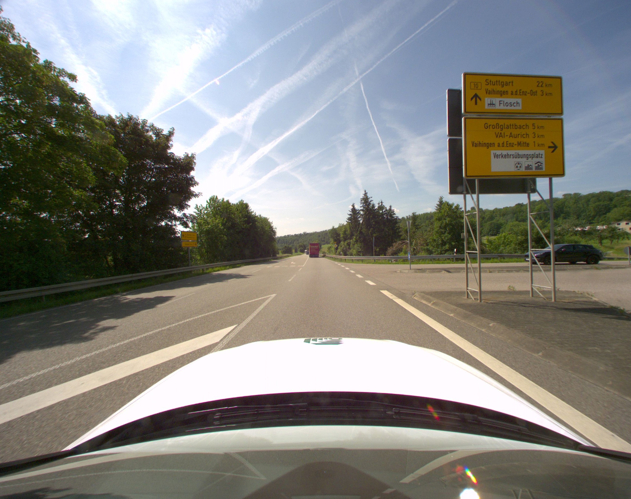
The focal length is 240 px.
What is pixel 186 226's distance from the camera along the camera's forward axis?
20.7 metres

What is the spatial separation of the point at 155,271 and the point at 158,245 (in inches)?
149

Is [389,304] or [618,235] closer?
[389,304]

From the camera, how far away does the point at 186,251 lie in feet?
66.2

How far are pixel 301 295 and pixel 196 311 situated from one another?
3.12 metres

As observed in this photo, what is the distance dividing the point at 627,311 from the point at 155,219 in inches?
871

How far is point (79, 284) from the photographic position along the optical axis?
9499mm

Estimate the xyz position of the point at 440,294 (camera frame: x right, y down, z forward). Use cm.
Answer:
(354, 134, 695)

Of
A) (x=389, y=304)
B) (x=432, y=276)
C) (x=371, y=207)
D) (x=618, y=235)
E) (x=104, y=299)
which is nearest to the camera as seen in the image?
(x=389, y=304)

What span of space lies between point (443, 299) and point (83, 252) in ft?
64.0

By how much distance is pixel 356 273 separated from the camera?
1536 centimetres

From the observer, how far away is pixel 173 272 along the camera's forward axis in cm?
1575

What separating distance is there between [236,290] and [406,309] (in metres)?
6.35

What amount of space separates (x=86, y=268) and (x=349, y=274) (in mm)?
14315

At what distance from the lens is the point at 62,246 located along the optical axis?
1026 cm

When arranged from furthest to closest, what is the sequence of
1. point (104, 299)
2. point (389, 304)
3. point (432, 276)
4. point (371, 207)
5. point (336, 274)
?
1. point (371, 207)
2. point (336, 274)
3. point (432, 276)
4. point (104, 299)
5. point (389, 304)

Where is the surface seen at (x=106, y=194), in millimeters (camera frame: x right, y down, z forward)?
(-14702, -3666, 16276)

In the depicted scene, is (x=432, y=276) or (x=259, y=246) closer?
(x=432, y=276)

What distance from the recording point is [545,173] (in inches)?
238

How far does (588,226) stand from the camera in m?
57.9

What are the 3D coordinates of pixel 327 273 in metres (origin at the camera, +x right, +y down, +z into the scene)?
(0.52, 1.64, 15.80)

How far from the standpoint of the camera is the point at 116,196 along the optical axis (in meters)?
15.7
